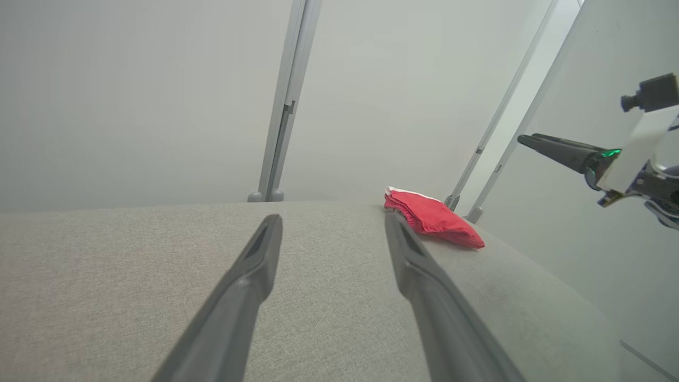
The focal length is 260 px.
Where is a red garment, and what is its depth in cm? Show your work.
Position in the image: (435, 222)
Opposite edges: (385, 203), (476, 232)
Span in the image = √((476 − 385)² + (232 − 203)²) = 96 px
Real span ≈ 17.7 cm
Distance from the camera = focal length × real span ÷ span in the image = 260 × 17.7 ÷ 96 = 47.9 cm
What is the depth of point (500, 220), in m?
1.196
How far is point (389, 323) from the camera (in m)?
0.273
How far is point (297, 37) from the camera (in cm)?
60.3
